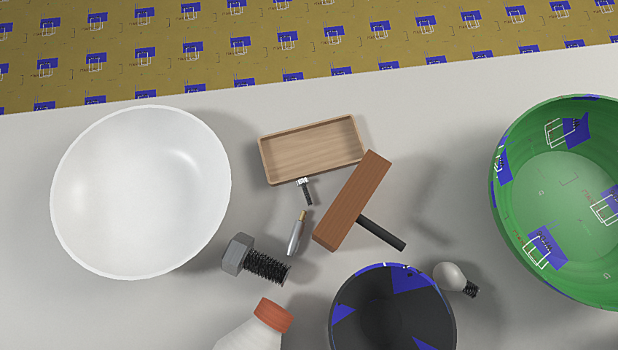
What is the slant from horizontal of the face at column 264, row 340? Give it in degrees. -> 29
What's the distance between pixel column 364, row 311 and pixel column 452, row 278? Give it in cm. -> 7.9
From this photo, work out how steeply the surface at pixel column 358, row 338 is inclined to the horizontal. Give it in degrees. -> 55
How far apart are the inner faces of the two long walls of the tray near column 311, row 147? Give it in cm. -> 4.5
